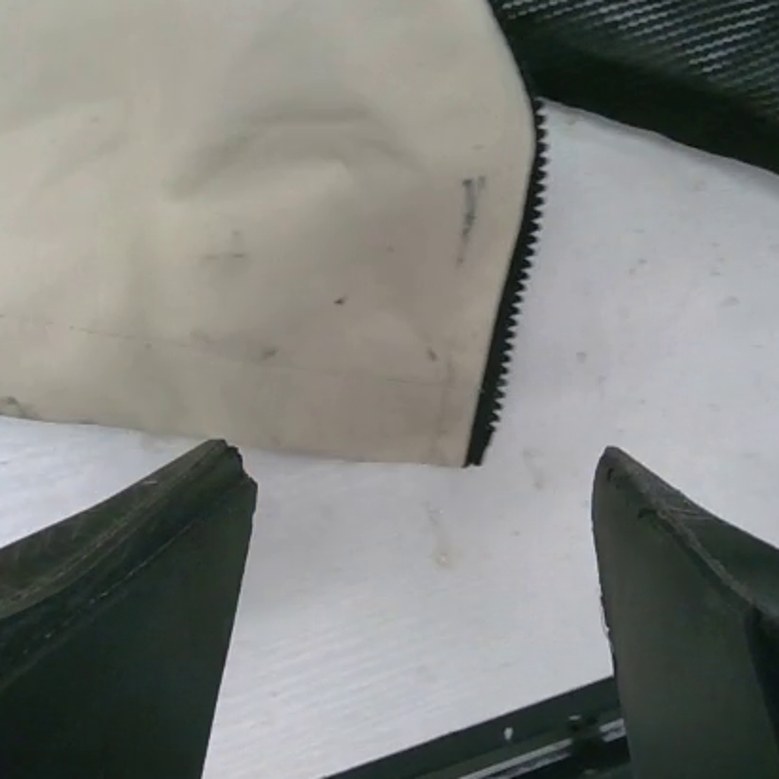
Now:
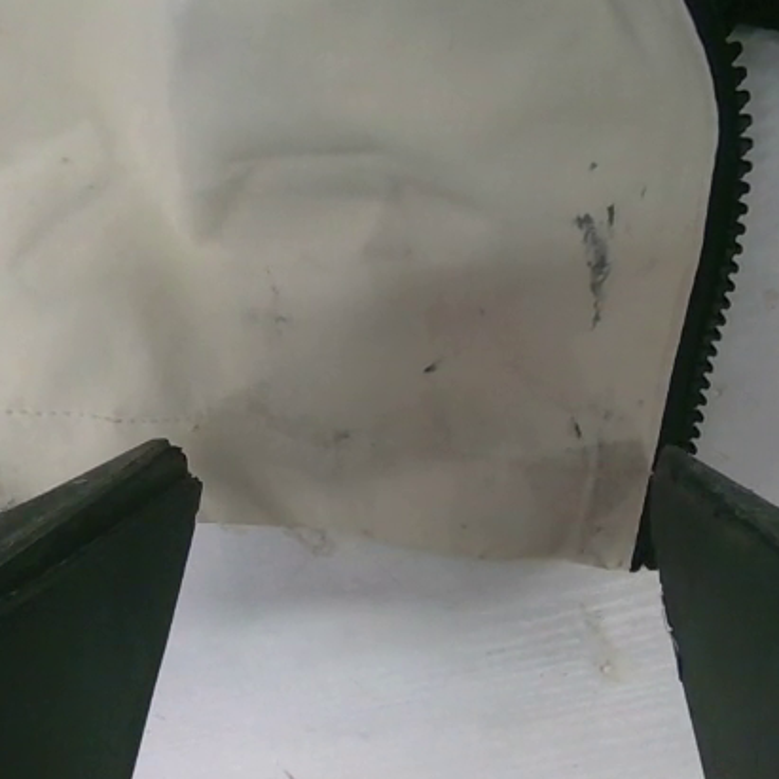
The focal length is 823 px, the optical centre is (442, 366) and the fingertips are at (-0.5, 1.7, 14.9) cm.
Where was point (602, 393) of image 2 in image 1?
[454, 325]
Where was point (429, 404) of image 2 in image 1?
[333, 330]
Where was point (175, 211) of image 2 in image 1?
[172, 167]
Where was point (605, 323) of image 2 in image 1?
[465, 264]
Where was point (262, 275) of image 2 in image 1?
[231, 220]
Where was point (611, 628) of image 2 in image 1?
[446, 521]
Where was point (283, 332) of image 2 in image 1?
[238, 266]
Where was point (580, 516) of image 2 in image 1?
[431, 423]
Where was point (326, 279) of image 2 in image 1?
[284, 223]
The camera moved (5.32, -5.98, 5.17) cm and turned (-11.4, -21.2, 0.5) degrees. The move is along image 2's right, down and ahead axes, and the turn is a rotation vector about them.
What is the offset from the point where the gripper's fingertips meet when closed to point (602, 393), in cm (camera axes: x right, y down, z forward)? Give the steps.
Same point in image 1: (454, 325)
Lens distortion: small
Without the rotation = (454, 325) rotated by (11.4, 21.2, -0.5) degrees = (781, 143)
Shift in y = 143 - 393 = -250 px
Pixels from centre = 143 - 366 = -223 px
Depth = (focal length · move down - pixels from centre · move ahead) / shift = (823 · (-5.98) - (-223) · 5.17) / (-250) = (-4921.54 - (-1152.91)) / (-250) = -3768.63 / (-250) = 15.1 cm
Right of the camera = (x - centre x) · depth / focal length = (602 - 442) · 15.1 / 823 = 2.9 cm
Down from the camera = (y - centre y) · depth / focal length = (393 - 366) · 15.1 / 823 = 0.5 cm
From the fingertips = (right, down, depth) - fingertips = (2.9, 0.5, 15.1) - (-0.5, 1.7, 14.9) = (3.4, -1.2, 0.2) cm
Would the fingertips close on that exact spot? maybe
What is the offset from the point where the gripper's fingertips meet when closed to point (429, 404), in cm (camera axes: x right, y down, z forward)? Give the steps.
Same point in image 1: (333, 330)
Lens distortion: small
Without the rotation = (333, 330) rotated by (11.4, 21.2, -0.5) degrees = (643, 157)
Shift in y = 157 - 404 = -247 px
Pixels from centre = 157 - 366 = -209 px
Depth = (focal length · move down - pixels from centre · move ahead) / shift = (823 · (-5.98) - (-209) · 5.17) / (-247) = (-4921.54 - (-1080.53)) / (-247) = -3841.01 / (-247) = 15.6 cm
Right of the camera = (x - centre x) · depth / focal length = (429 - 442) · 15.6 / 823 = -0.2 cm
Down from the camera = (y - centre y) · depth / focal length = (404 - 366) · 15.6 / 823 = 0.7 cm
From the fingertips = (right, down, depth) - fingertips = (-0.2, 0.7, 15.6) - (-0.5, 1.7, 14.9) = (0.3, -1.0, 0.7) cm
Would the fingertips close on that exact spot? maybe
